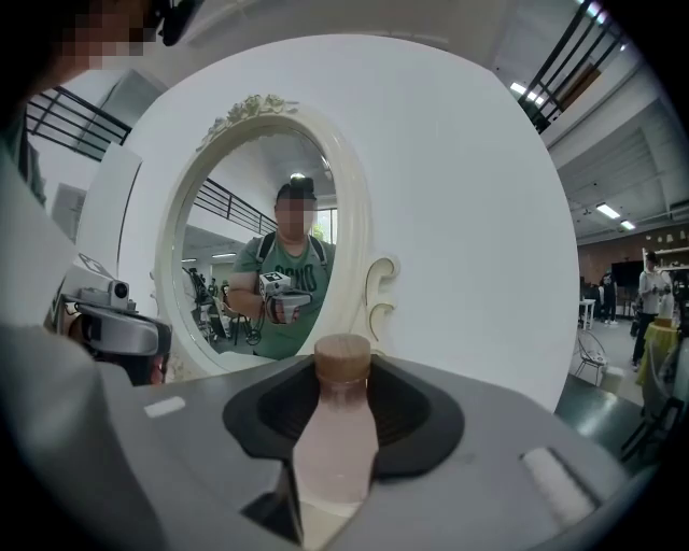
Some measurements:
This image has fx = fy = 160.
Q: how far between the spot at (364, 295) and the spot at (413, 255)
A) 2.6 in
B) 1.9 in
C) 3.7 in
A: C
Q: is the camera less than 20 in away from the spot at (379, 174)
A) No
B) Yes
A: B
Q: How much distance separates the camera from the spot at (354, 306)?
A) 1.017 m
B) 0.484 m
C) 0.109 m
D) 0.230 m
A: D
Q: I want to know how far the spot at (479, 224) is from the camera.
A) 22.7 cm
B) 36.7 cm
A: A
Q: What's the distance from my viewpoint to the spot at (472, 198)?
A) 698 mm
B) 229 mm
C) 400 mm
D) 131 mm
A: B
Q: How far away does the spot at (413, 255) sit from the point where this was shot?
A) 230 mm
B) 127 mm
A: A
